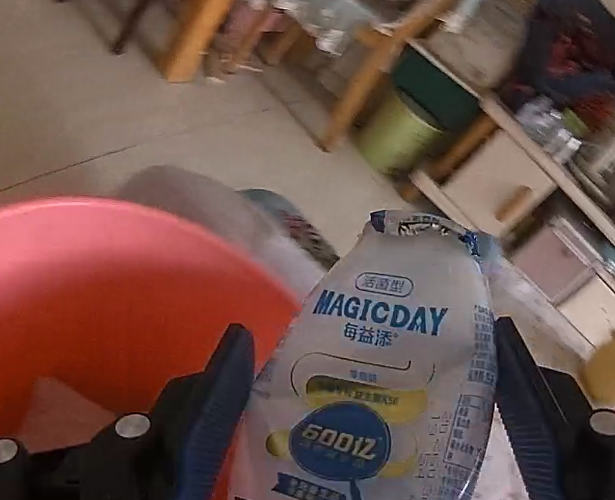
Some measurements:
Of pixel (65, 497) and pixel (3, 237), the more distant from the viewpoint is pixel (3, 237).
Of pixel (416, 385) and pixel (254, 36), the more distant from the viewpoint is pixel (254, 36).
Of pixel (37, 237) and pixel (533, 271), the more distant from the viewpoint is pixel (533, 271).
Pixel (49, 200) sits 179 mm from the camera.
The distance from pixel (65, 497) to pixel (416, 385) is 73 mm.
